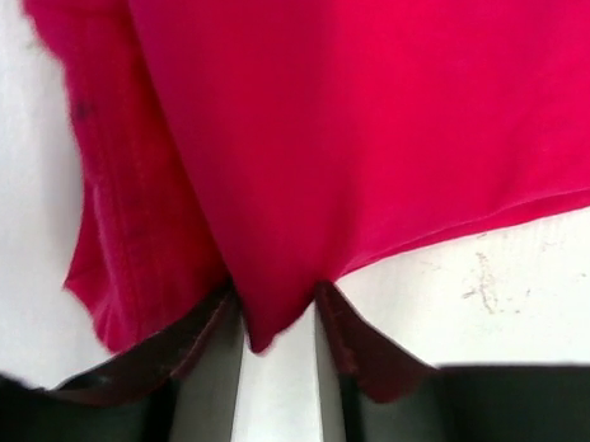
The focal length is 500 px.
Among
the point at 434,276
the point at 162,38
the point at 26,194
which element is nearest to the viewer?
the point at 162,38

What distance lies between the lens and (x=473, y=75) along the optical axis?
0.481 ft

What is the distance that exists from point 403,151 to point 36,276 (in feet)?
0.391

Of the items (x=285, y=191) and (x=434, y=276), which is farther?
(x=434, y=276)

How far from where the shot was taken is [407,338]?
0.636 ft

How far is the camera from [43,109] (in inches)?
5.52

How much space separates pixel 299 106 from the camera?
0.137 m

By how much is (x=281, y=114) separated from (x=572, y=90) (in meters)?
0.091

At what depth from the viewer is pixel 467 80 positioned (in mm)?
147

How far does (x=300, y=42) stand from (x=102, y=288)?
9.2 centimetres

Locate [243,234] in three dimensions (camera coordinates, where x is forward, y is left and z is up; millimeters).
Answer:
(136, 14, -4)

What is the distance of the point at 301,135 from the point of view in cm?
13.8

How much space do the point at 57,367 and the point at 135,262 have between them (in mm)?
61

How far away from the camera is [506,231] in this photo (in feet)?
0.619

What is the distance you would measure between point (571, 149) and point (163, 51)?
0.409 feet

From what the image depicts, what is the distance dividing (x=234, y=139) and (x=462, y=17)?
2.91 inches

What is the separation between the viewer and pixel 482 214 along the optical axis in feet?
0.517

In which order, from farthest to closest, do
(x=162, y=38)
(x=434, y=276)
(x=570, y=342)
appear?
(x=570, y=342) → (x=434, y=276) → (x=162, y=38)

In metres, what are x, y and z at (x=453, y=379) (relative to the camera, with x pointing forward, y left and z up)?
(0.036, -0.012, -0.012)

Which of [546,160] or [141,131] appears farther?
[546,160]

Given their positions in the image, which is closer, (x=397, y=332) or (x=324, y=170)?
(x=324, y=170)

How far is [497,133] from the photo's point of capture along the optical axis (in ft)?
0.495

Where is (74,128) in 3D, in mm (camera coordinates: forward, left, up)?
(132, 58, 24)
